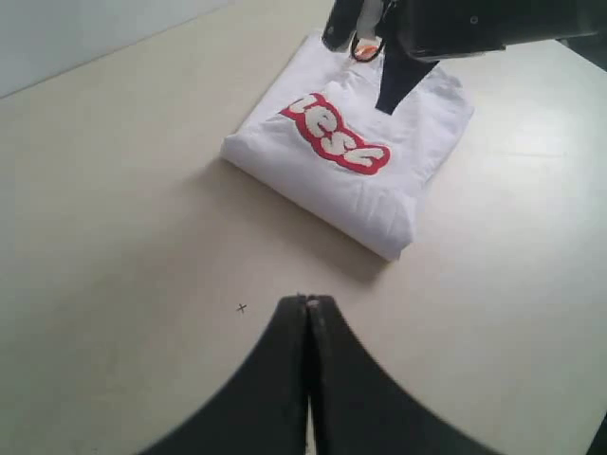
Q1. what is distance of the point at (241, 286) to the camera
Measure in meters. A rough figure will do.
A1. ~0.47 meters

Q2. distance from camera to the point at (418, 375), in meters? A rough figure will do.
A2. ~0.44 meters

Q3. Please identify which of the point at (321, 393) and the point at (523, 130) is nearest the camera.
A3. the point at (321, 393)

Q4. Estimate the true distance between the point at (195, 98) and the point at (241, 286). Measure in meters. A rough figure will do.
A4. ~0.27 meters

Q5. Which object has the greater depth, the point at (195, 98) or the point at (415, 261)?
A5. the point at (195, 98)

